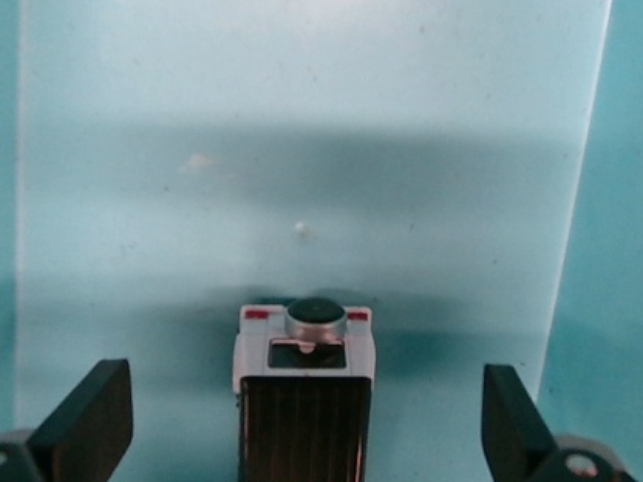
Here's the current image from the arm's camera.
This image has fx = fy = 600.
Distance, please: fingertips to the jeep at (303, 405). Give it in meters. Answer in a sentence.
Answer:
The separation between the fingertips and the jeep at (303, 405) measures 0.033 meters.
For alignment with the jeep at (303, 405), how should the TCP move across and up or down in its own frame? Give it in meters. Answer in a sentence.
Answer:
Aligning the claw with the jeep at (303, 405) in gripper coordinates takes 0.004 meters left and 0.021 meters down.
